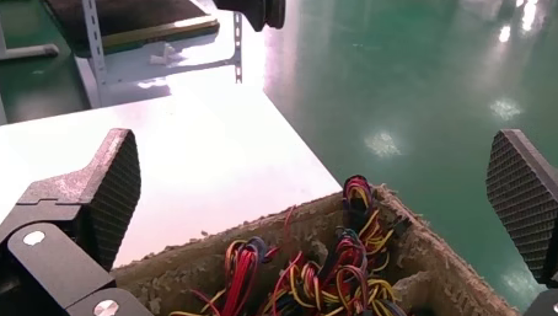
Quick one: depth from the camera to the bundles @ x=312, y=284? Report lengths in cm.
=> Approx. 43.3cm.
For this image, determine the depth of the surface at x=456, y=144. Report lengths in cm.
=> Approx. 227.6cm.
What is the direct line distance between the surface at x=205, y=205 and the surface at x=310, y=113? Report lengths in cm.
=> Approx. 156.4cm.
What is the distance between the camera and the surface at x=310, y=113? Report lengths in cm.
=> Approx. 239.9cm.
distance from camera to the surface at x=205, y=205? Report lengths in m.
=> Approx. 0.882m.
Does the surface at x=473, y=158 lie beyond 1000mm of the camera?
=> Yes.
